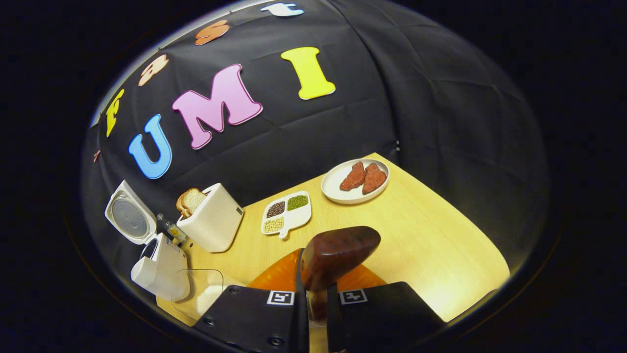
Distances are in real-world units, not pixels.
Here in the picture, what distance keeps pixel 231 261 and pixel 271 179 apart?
0.420 m

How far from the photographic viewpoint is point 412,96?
0.512 meters

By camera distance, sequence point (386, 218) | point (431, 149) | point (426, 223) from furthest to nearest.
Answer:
1. point (431, 149)
2. point (386, 218)
3. point (426, 223)

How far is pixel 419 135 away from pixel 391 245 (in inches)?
25.07

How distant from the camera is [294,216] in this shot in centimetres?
40.8

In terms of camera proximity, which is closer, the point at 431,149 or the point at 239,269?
the point at 239,269

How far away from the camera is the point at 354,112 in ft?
2.040

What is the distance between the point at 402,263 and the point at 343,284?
19.3 centimetres

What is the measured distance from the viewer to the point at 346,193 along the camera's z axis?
1.369 feet

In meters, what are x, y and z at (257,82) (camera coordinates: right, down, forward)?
(-0.224, -0.441, 0.478)

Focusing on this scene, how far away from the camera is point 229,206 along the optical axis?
0.475m

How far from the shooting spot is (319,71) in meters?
0.510

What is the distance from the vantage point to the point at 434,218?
23.1 centimetres

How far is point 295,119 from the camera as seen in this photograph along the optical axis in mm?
582

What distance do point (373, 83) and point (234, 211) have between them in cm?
86.0

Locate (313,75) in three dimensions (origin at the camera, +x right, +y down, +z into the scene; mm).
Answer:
(-3, -492, 514)

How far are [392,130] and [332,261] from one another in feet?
2.704

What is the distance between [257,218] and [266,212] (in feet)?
0.140

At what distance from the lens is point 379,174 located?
0.396m

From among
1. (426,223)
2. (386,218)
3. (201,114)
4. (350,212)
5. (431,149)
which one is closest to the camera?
(426,223)

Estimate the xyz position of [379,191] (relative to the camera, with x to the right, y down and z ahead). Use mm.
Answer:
(158, 32, 356)

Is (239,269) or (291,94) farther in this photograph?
(291,94)

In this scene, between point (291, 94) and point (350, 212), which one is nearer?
point (350, 212)
